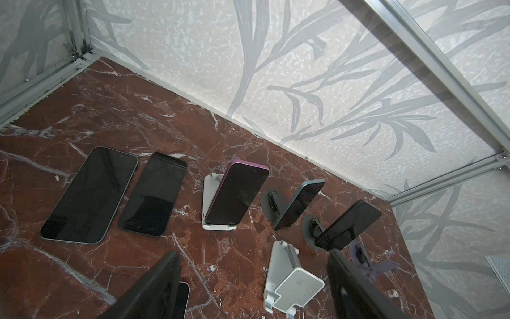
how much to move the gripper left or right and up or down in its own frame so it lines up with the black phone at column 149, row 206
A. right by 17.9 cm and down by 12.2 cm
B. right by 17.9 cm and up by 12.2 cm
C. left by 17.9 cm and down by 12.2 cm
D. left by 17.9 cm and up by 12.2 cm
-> C. left by 17.9 cm and down by 12.2 cm
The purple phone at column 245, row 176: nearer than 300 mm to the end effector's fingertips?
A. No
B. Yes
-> B. Yes
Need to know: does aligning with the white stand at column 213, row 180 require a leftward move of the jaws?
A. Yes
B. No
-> A. Yes
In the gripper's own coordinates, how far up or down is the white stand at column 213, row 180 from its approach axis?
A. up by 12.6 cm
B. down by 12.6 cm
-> B. down by 12.6 cm
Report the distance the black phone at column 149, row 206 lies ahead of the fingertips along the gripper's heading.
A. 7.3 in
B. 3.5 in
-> A. 7.3 in
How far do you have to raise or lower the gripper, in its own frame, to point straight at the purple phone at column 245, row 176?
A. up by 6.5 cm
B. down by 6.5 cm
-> B. down by 6.5 cm
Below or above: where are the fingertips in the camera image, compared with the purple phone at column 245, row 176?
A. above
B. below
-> B. below
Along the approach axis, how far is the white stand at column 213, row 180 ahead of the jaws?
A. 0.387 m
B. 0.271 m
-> B. 0.271 m
